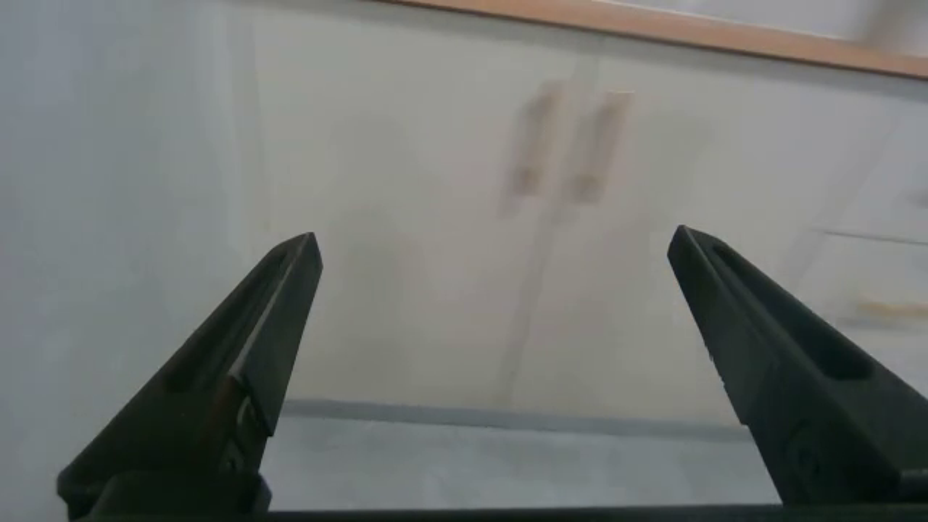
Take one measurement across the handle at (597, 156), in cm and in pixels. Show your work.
Physical size ≈ 14.0 cm
Endpoints: (584, 202), (618, 91)
Apparent size = √((618 − 584)² + (202 − 91)²) = 116 px
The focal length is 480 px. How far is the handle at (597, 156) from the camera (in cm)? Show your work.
Distance = focal length × physical size / apparent size = 480 × 14.0 / 116 = 57.9 cm
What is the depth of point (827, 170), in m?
0.617
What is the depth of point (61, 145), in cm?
33.4
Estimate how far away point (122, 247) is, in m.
0.406
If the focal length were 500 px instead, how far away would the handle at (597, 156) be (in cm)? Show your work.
Distance = focal length × physical size / apparent size = 500 × 14.0 / 116 = 60.3 cm
